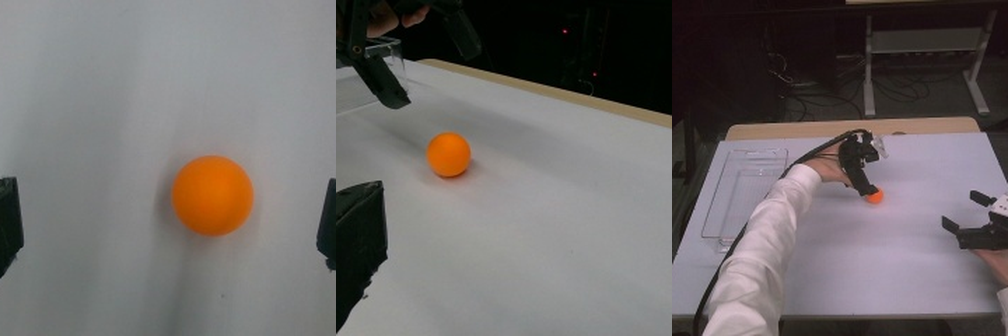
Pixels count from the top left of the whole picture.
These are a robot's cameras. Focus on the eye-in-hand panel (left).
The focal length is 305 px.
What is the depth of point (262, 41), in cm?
18.4
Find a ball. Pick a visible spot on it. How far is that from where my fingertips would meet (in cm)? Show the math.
Where the fingertips would meet: at (168, 188), depth ≈ 11.4 cm
Ball: at (213, 193), depth ≈ 13.9 cm
Ahead = object depth − fingertip depth = 13.9 − 11.4 = 2.5 cm
Right of the fingertips ≈ 2.3 cm
Down from the fingertips ≈ 0.4 cm
Distance = √(ahead² + right² + down²) = √(2.5² + 2.3² + 0.4²) = 3.4 cm
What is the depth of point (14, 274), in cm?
19.4
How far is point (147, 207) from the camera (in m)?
0.183
